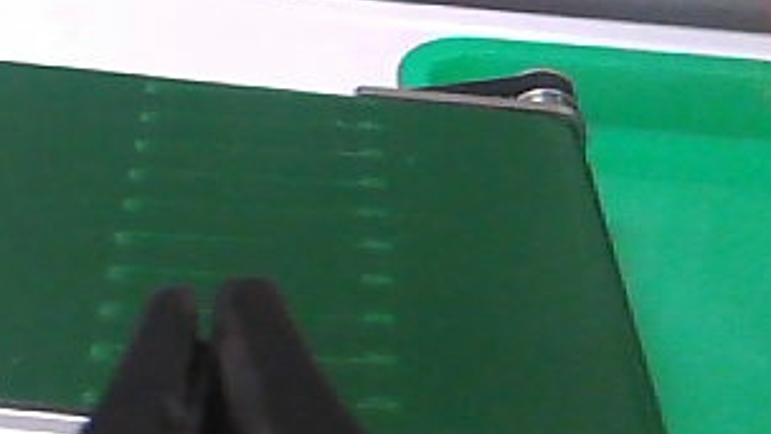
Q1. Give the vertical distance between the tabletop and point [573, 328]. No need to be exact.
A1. Approx. 7 cm.

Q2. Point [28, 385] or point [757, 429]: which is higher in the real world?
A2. Point [28, 385].

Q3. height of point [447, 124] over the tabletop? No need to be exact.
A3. Approx. 7 cm.

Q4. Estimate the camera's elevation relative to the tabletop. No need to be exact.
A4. Approx. 31 cm.

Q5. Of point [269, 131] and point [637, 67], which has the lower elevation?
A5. Point [637, 67].

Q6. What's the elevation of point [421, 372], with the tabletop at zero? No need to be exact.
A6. Approx. 7 cm.

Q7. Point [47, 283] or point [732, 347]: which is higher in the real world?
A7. Point [47, 283].

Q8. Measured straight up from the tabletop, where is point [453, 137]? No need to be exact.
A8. Approx. 7 cm.

